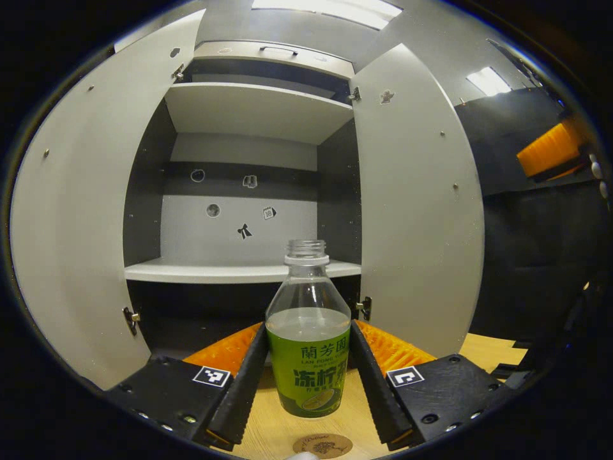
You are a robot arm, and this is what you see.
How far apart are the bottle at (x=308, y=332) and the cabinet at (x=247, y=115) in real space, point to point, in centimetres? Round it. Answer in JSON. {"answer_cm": 58}
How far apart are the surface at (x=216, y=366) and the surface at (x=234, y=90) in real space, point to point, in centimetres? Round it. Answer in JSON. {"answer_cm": 53}
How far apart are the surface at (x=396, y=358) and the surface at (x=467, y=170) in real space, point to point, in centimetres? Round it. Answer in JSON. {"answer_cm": 26}
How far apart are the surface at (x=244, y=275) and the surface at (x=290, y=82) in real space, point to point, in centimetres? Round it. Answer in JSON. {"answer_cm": 62}
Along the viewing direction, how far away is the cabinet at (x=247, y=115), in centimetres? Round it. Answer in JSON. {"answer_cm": 47}
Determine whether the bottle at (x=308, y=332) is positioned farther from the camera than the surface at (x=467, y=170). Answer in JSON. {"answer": false}
